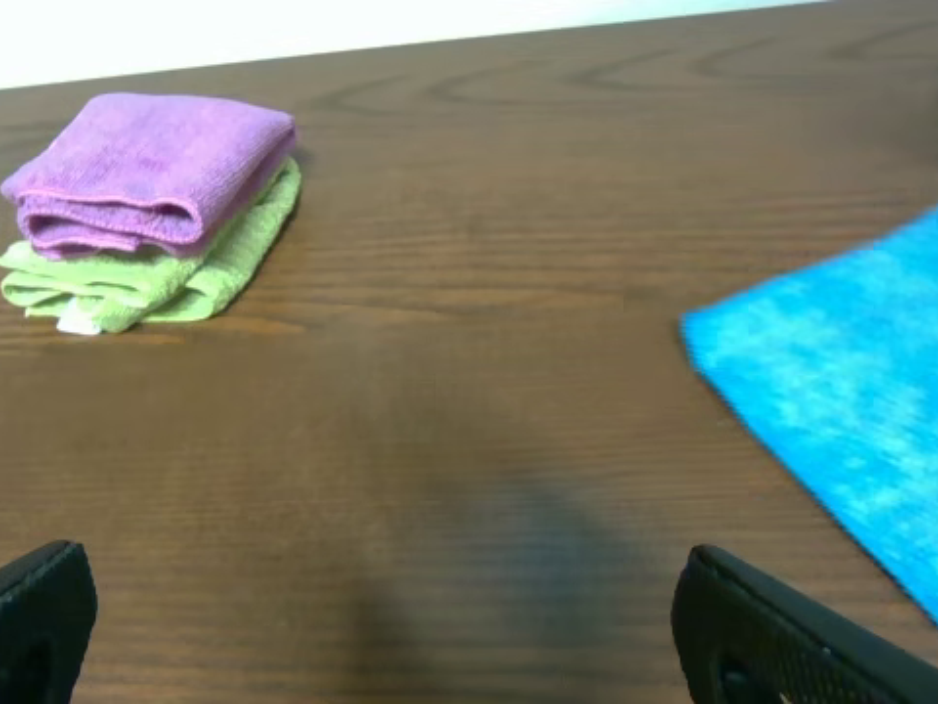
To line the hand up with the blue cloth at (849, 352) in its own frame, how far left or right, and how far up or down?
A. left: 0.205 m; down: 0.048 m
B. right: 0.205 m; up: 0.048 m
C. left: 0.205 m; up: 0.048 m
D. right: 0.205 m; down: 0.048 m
D
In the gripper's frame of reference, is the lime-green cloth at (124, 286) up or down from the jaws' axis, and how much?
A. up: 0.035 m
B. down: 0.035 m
B
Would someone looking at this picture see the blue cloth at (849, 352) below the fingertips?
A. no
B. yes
A
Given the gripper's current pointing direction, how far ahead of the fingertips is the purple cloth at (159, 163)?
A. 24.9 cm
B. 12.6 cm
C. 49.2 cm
A
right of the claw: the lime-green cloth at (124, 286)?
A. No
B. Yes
A
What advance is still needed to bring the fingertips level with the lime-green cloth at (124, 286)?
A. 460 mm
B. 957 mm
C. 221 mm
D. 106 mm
C
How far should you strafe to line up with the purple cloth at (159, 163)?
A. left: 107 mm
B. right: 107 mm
A
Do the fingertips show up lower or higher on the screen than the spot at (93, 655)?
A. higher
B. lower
A
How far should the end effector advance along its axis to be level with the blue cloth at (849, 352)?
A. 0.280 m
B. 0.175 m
B
